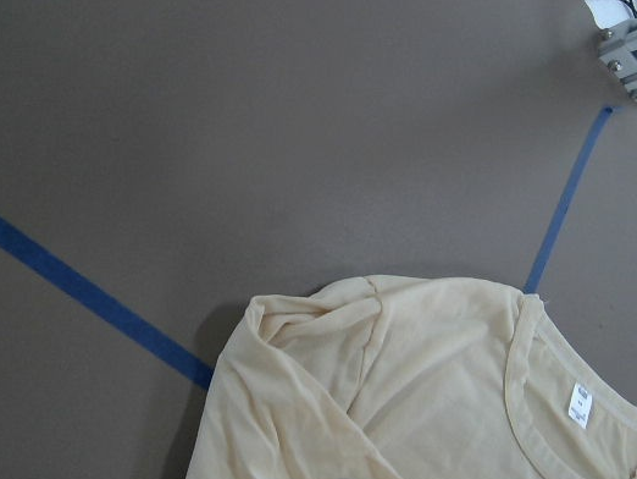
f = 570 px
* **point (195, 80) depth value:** 292 mm
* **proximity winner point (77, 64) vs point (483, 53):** Point (77, 64)
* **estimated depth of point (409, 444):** 323 mm
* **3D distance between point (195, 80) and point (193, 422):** 170 mm
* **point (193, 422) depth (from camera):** 269 mm
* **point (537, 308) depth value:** 377 mm
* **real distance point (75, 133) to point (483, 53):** 281 mm
